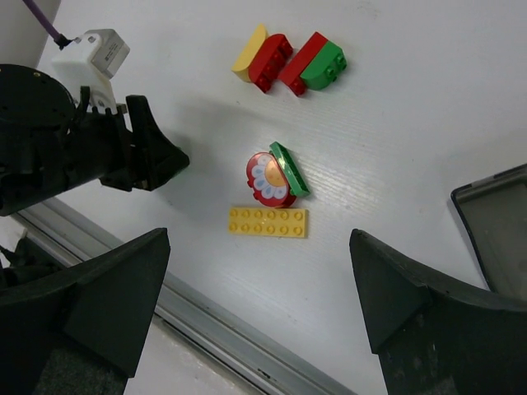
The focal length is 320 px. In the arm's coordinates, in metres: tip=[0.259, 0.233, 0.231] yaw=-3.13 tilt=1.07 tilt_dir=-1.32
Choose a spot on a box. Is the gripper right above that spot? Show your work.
Box: at (495, 222)
Where the gripper would land: (347, 240)
Gap right in the image ≈ 0.135 m
Gap up in the image ≈ 0.015 m
Image right, in the arm's axes = (cos(yaw), sin(yaw)) = (cos(-3.13), sin(-3.13)) = (-1.000, -0.012)
Image up, in the arm's axes = (-sin(yaw), cos(yaw)) = (0.012, -1.000)
Move = gap right * image right + gap up * image up = 0.135 * (-1.000, -0.012) + 0.015 * (0.012, -1.000) = (-0.135, -0.017) m
New position = tip + move = (0.259, 0.233) + (-0.135, -0.017) = (0.124, 0.216) m
Length of the move = sqrt((-0.135)^2 + (-0.017)^2) = 0.136 m
Lined up (within 0.02 m)? 0.136 >= 0.02, so no
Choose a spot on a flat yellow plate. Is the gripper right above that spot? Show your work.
Flat yellow plate: at (269, 222)
Where the gripper would land: (347, 240)
Gap right in the image ≈ -0.084 m
Gap up in the image ≈ 0.020 m
Image right, in the arm's axes = (cos(yaw), sin(yaw)) = (cos(-3.13), sin(-3.13)) = (-1.000, -0.012)
Image up, in the arm's axes = (-sin(yaw), cos(yaw)) = (0.012, -1.000)
Move = gap right * image right + gap up * image up = -0.084 * (-1.000, -0.012) + 0.020 * (0.012, -1.000) = (0.084, -0.019) m
New position = tip + move = (0.259, 0.233) + (0.084, -0.019) = (0.343, 0.214) m
Length of the move = sqrt(0.084^2 + (-0.019)^2) = 0.086 m
Lined up (within 0.02 m)? 0.086 >= 0.02, so no
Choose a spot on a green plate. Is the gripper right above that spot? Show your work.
Green plate: at (290, 169)
Where the gripper would land: (347, 240)
Gap right in the image ≈ -0.050 m
Gap up in the image ≈ 0.075 m
Image right, in the arm's axes = (cos(yaw), sin(yaw)) = (cos(-3.13), sin(-3.13)) = (-1.000, -0.012)
Image up, in the arm's axes = (-sin(yaw), cos(yaw)) = (0.012, -1.000)
Move = gap right * image right + gap up * image up = -0.050 * (-1.000, -0.012) + 0.075 * (0.012, -1.000) = (0.051, -0.074) m
New position = tip + move = (0.259, 0.233) + (0.051, -0.074) = (0.310, 0.159) m
Length of the move = sqrt(0.051^2 + (-0.074)^2) = 0.090 m
Lined up (within 0.02 m)? 0.090 >= 0.02, so no
